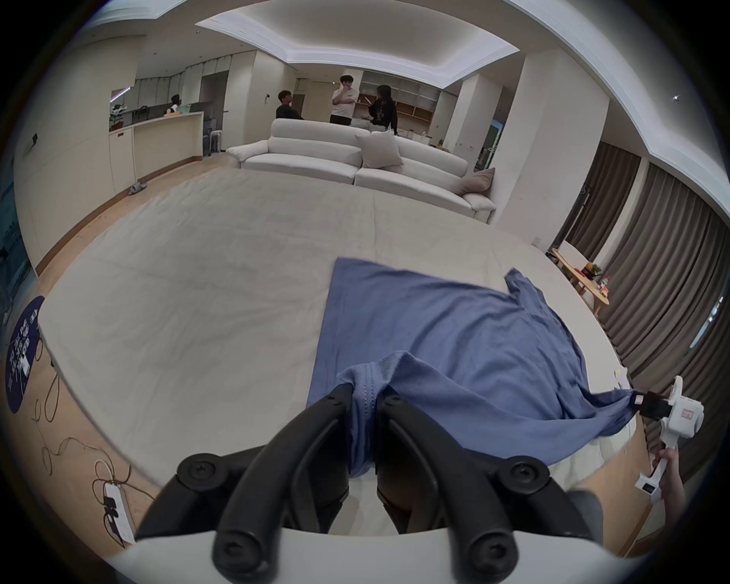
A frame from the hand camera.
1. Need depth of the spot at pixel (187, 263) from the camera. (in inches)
13.8 in.
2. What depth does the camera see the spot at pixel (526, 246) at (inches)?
39.3 in.
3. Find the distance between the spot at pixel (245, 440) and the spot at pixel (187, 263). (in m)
0.370 m.
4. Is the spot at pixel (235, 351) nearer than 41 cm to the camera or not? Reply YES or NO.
YES.
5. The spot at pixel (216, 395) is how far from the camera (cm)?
21.0 cm.
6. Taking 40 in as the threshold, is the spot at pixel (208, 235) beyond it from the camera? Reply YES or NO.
NO.
